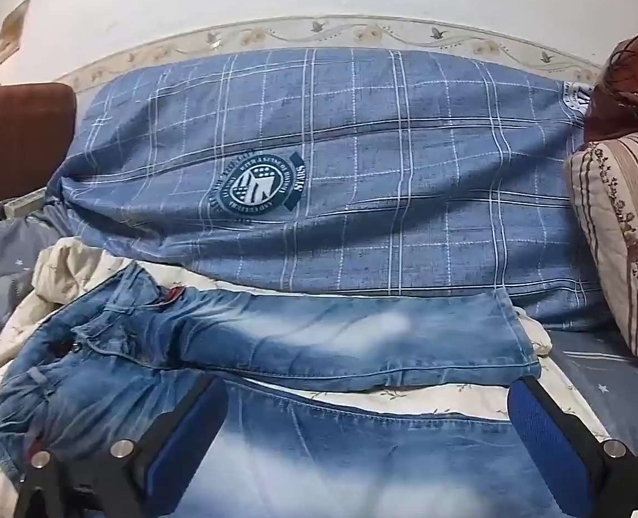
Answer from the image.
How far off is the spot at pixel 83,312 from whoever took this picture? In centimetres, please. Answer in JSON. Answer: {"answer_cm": 39.8}
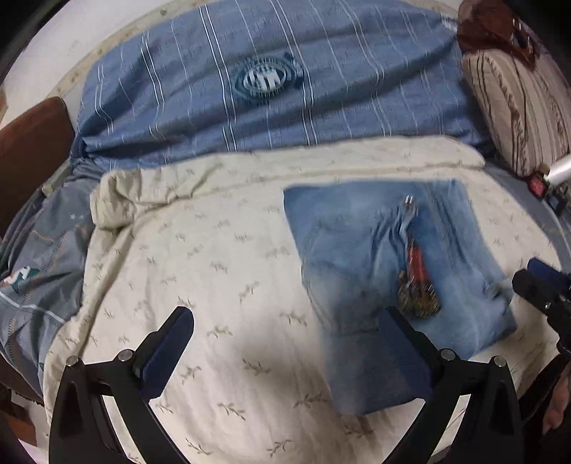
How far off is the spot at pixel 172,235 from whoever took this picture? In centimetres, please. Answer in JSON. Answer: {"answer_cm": 30.7}
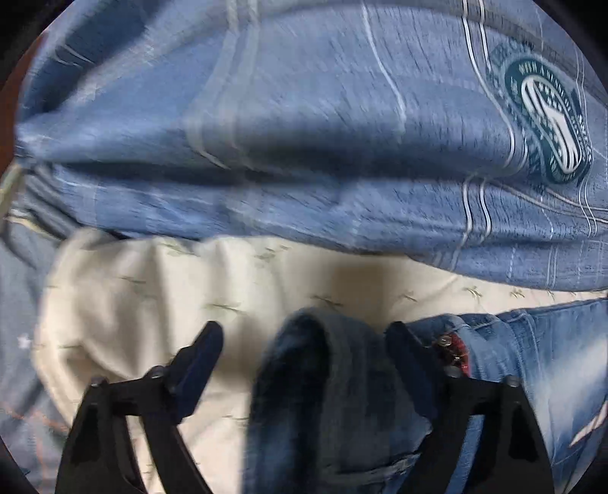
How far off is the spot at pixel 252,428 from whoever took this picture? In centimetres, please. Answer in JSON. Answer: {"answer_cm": 10.2}
